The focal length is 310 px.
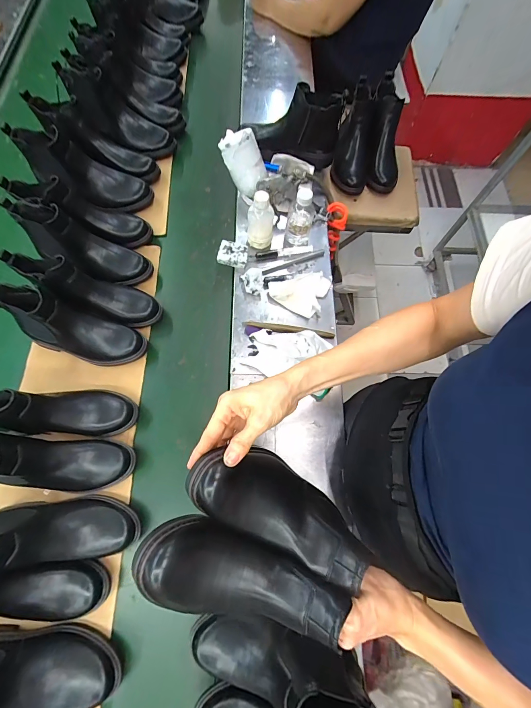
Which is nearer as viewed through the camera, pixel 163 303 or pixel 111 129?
pixel 163 303

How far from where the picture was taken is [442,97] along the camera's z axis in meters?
1.578

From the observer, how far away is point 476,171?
2014 mm

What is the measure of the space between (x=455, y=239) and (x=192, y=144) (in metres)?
1.316

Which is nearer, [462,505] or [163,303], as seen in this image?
[462,505]

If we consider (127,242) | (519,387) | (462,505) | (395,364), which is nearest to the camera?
(519,387)

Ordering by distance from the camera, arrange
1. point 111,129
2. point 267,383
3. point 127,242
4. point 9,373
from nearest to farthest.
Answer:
point 267,383, point 9,373, point 127,242, point 111,129

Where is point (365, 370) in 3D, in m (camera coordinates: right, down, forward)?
(0.122, 0.020, 0.374)

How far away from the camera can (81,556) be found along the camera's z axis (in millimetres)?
497

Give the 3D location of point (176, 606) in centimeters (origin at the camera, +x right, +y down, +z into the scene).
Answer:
(-8.9, 25.2, 30.5)

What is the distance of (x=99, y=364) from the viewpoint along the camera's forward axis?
25.62 inches

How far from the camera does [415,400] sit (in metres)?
0.415

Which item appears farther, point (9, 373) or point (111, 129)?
point (111, 129)

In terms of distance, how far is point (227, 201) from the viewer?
79.6 centimetres

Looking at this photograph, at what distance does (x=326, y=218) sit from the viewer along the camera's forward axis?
776 millimetres

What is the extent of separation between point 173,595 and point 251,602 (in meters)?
0.081

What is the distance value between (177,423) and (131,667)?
1.300ft

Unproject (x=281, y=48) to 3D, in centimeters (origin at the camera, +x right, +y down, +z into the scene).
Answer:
(5.5, -106.1, 106.0)

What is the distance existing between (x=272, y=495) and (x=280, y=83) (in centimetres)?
130.5

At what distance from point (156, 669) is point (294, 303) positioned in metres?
0.702

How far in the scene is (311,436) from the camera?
23.28 inches

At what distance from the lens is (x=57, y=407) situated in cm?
54.3

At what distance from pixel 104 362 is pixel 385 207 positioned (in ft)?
2.764
